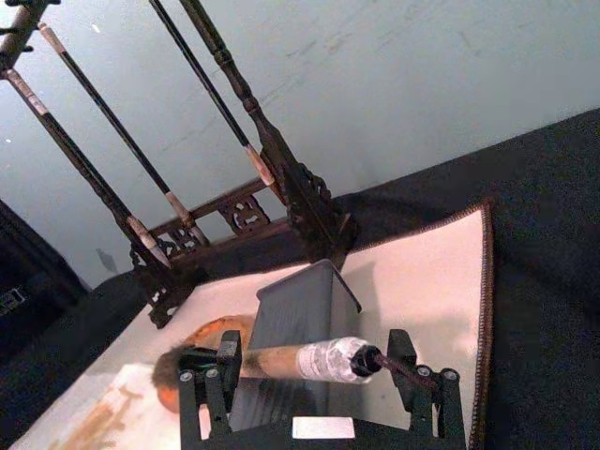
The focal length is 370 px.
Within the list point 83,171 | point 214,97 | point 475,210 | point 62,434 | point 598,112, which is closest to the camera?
point 475,210

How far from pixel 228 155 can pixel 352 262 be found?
0.29 metres

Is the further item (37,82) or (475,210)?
(37,82)

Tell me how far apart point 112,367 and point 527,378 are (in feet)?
1.46

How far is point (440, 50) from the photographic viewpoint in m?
0.36

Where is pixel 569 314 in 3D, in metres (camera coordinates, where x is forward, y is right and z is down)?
(0.179, 0.133, 0.044)

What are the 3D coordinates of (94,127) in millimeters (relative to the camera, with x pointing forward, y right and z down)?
(634, -352, -170)

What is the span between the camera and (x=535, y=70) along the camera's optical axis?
0.33 meters

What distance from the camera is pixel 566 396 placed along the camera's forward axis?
0.501 feet

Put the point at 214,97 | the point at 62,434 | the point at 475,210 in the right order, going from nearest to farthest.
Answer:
the point at 475,210 < the point at 214,97 < the point at 62,434

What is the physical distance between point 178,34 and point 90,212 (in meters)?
0.66

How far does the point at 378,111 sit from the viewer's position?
16.34 inches

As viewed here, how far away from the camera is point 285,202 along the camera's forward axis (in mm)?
327

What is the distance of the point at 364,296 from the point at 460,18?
26.9cm

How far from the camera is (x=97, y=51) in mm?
532

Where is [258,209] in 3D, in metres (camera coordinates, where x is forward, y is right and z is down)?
(0.361, -0.038, -0.015)

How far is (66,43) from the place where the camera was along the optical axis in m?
0.55

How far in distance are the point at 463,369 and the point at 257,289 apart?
10.05 inches

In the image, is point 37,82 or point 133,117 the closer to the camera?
point 133,117

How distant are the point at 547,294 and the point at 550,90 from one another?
0.24m

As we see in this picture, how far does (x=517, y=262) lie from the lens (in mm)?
223

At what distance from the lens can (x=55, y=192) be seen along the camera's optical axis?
32.30 inches

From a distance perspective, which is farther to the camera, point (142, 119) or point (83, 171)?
point (142, 119)
